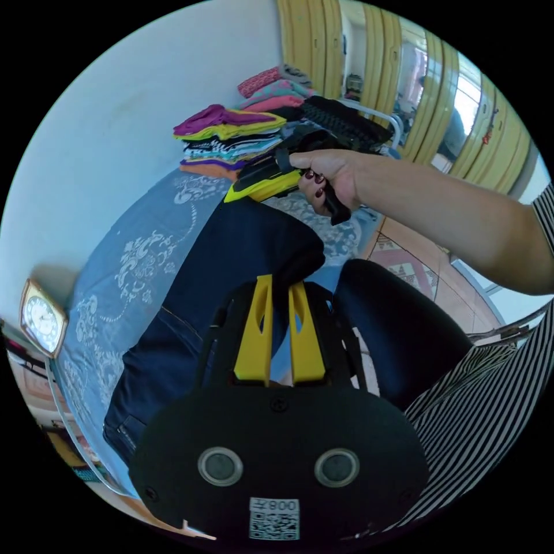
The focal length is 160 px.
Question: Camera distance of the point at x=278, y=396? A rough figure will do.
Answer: ~5 cm

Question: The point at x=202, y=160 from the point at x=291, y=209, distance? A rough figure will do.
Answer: ~69 cm

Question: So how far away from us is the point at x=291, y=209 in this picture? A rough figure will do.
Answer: ~72 cm

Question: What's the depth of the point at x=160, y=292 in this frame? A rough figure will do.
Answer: ~60 cm

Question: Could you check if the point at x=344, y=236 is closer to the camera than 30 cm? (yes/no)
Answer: no

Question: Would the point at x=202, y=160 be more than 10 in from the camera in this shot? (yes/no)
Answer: yes

